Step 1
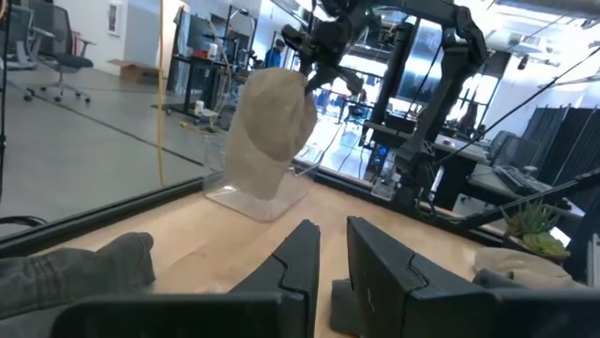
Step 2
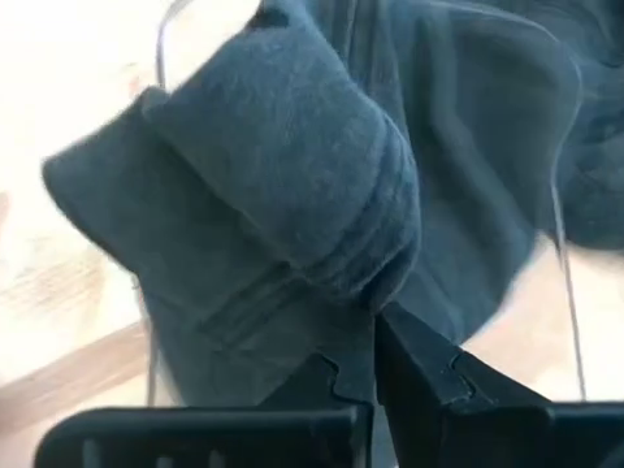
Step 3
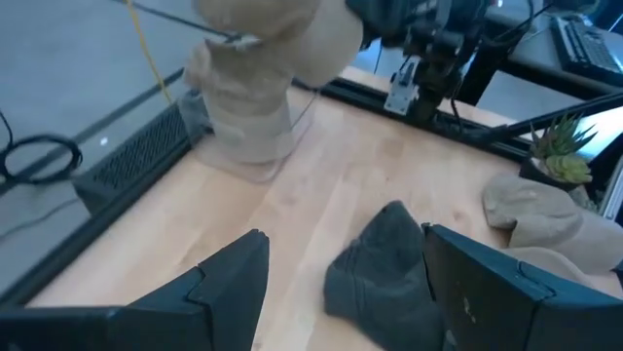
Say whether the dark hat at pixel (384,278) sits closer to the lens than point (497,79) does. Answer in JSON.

{"answer": true}

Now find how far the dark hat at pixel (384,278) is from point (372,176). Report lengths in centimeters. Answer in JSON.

{"answer_cm": 20.3}

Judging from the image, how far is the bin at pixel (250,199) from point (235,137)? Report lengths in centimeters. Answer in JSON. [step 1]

{"answer_cm": 11.6}

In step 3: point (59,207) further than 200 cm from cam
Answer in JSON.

{"answer": false}

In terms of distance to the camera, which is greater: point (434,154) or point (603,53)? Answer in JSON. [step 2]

{"answer": "point (603,53)"}

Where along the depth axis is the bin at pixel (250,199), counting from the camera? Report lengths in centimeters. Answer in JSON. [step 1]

{"answer_cm": 54.7}

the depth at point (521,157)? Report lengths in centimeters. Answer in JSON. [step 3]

{"answer_cm": 65.4}

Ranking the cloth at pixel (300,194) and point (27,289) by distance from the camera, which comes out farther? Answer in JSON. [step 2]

{"answer": "point (27,289)"}

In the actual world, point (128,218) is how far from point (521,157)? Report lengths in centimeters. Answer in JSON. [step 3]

{"answer_cm": 73.3}

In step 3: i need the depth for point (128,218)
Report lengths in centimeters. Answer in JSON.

{"answer_cm": 43.6}

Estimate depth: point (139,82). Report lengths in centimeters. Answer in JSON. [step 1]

{"answer_cm": 578.2}

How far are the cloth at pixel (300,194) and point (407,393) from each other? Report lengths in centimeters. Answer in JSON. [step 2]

{"answer_cm": 5.1}

